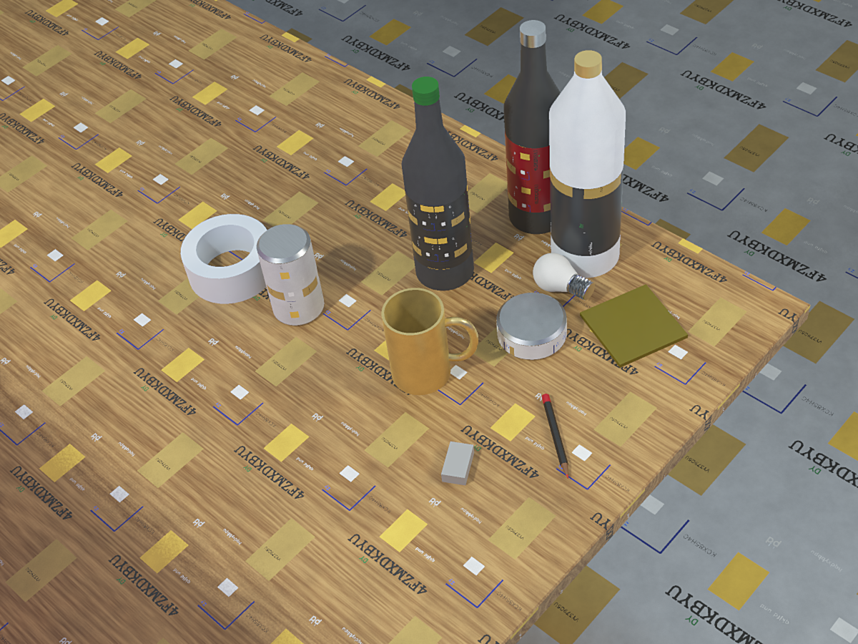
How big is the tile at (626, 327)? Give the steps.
Actual size ≈ 9.6 cm
Endpoints: (599, 340), (667, 310)
Size in the image = √((667 - 599)² + (340 - 310)²) = 74 px
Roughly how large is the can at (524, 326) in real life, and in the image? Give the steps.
Actual size ≈ 8.3 cm
Endpoints: (497, 326), (566, 326)
Size in the image = 566 - 497 = 69 px
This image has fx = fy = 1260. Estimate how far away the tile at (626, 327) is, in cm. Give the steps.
Depth = focal length · actual size / size in the image = 1260 · 9.6 / 74 = 163.5 cm
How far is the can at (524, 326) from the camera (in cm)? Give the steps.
Depth = focal length · actual size / size in the image = 1260 · 8.3 / 69 = 151.6 cm
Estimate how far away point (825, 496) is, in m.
2.160
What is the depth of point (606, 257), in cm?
158.7
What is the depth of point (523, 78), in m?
1.503
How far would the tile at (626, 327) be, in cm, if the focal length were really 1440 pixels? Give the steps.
Depth = focal length · actual size / size in the image = 1440 · 9.6 / 74 = 186.8 cm
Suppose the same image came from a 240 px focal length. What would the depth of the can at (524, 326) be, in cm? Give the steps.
Depth = focal length · actual size / size in the image = 240 · 8.3 / 69 = 28.9 cm
